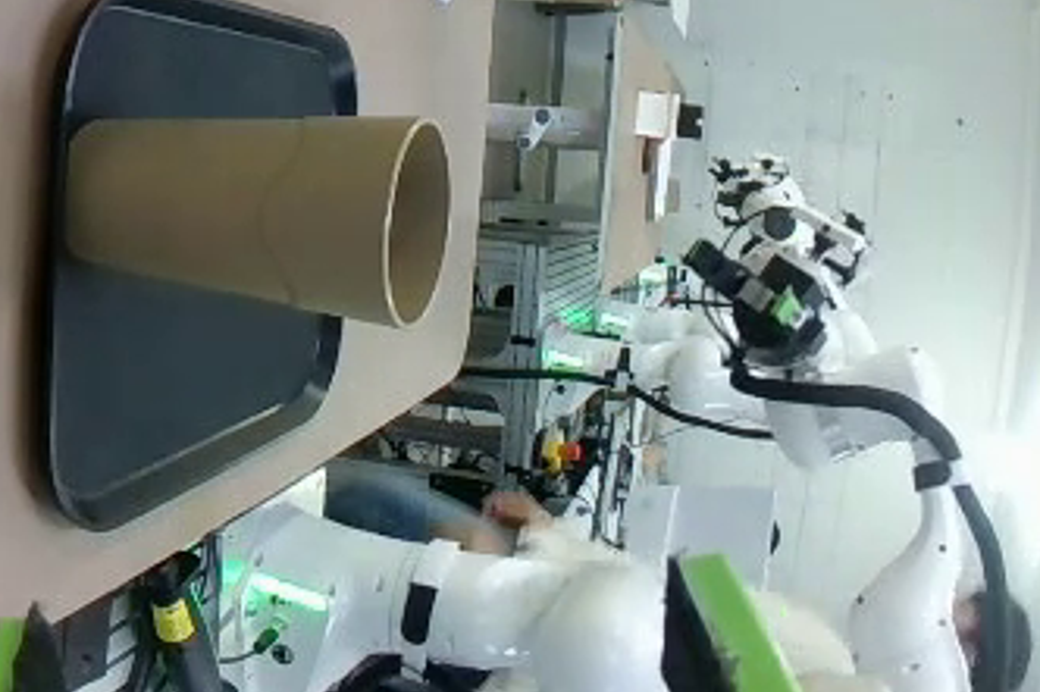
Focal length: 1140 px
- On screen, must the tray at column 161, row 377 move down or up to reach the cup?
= up
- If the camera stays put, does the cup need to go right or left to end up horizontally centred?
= right
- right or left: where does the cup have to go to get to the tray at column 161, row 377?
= left
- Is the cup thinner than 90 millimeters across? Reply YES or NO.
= YES
